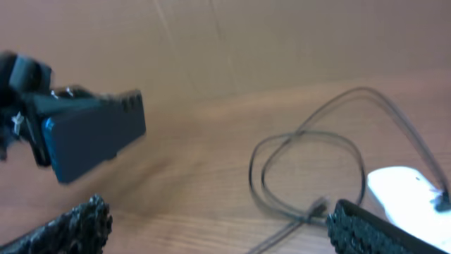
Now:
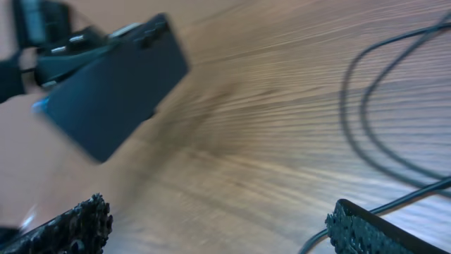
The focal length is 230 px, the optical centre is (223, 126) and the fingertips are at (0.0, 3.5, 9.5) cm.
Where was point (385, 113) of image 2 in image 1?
[276, 177]
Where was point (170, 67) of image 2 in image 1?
[134, 127]
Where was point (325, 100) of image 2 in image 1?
[238, 171]
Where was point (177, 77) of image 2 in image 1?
[135, 135]
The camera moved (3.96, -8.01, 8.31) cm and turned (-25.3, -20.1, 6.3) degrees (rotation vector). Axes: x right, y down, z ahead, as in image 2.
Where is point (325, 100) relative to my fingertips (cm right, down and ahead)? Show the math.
Match in image 1: (238, 171)
Lens distortion: small
Corrected for the turn = (238, 171) rotated by (25.3, 20.1, -6.3) degrees = (326, 59)
Parallax in y = 59 - 100 = -41 px
Pixels from centre = 59 - 126 = -67 px
Depth = (focal length · move down - pixels from centre · move ahead) / parallax = (230 · (-8.01) - (-67) · 8.31) / (-41) = (-1842.3 - (-556.77)) / (-41) = -1285.53 / (-41) = 31.4 cm
Right of the camera = (x - centre x) · depth / focal length = (325 - 223) · 31.4 / 230 = 13.9 cm
Down from the camera = (y - centre y) · depth / focal length = (100 - 126) · 31.4 / 230 = -3.5 cm
Offset = (right, down, depth) - fingertips = (13.9, -3.5, 31.4) - (0.0, 3.5, 9.5) = (13.9, -7.0, 21.9) cm
If I closed now, would that point be between the fingertips? no
